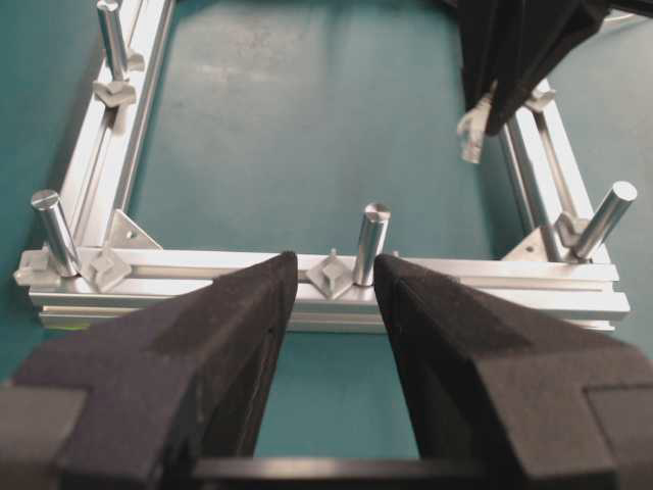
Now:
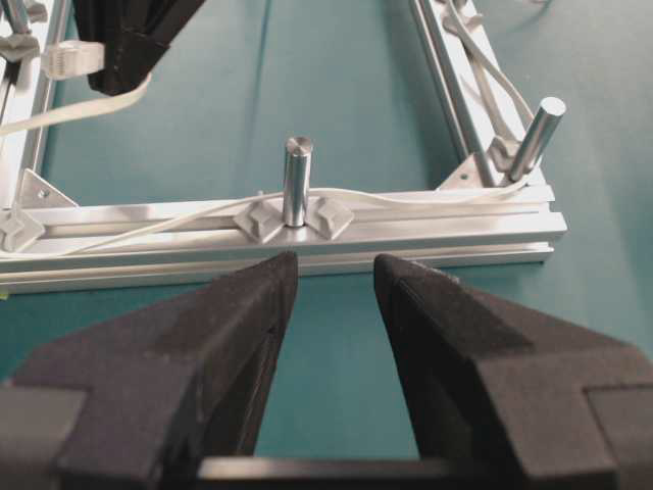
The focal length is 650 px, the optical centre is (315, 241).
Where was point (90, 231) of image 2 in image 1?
[172, 273]
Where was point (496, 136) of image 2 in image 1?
[563, 211]
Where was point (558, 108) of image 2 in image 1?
[630, 193]
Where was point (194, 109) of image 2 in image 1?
[272, 162]
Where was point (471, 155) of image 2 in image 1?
[538, 228]
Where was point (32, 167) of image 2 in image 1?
[121, 208]
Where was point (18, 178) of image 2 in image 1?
[109, 218]
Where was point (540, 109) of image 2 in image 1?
[611, 192]
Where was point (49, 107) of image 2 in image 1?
[139, 151]
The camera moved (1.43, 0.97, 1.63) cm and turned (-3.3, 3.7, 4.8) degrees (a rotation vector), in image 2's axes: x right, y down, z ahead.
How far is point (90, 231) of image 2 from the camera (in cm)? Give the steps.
Match in image 1: (172, 273)
Lens distortion: small
Corrected for the turn = (172, 273) rotated by (3.3, -3.7, -4.8) degrees = (129, 250)
Parallax in x = 129 - 90 = 39 px
Pixels from centre = 129 - 315 = -186 px
Depth = (focal length * move right - pixels from centre * move ahead) / parallax = (650 * 1.43 - (-186) * 1.63) / 39 = (929.5 - (-303.18)) / 39 = 1232.68 / 39 = 31.6 cm
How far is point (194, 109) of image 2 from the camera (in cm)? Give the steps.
Match in image 1: (272, 162)
Lens distortion: small
Corrected for the turn = (272, 162) rotated by (3.3, -3.7, -4.8) degrees = (221, 129)
Parallax in x = 221 - 194 = 27 px
Pixels from centre = 221 - 315 = -94 px
Depth = (focal length * move right - pixels from centre * move ahead) / parallax = (650 * 1.43 - (-94) * 1.63) / 27 = (929.5 - (-153.22)) / 27 = 1082.72 / 27 = 40.1 cm
